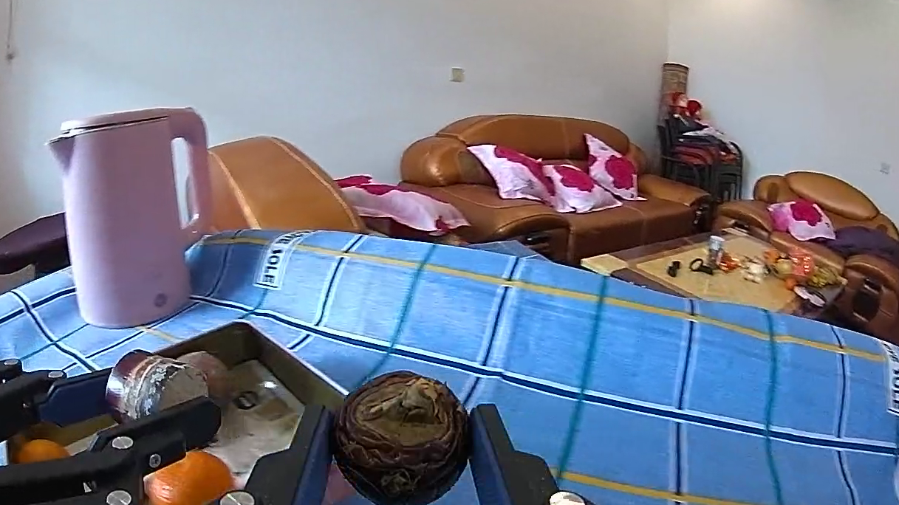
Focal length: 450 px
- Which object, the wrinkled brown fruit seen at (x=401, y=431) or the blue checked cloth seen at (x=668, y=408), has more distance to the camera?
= blue checked cloth
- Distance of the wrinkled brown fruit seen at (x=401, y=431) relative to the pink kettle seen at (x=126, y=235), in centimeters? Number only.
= 39.6
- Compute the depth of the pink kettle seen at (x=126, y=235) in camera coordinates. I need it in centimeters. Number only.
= 38.6
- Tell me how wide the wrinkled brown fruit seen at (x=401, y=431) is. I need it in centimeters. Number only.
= 3.5
